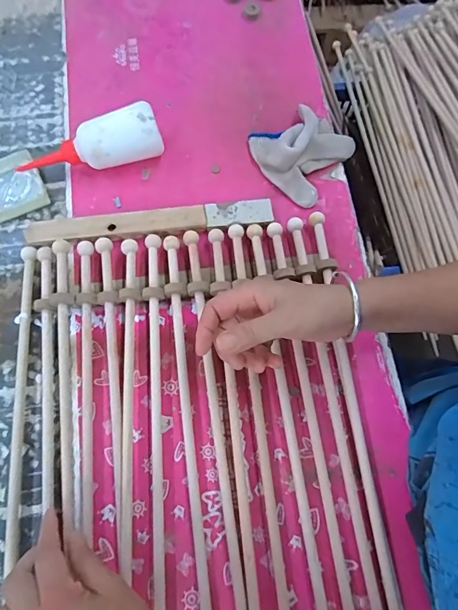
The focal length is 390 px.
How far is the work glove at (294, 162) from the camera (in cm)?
50.1
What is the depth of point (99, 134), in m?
0.458
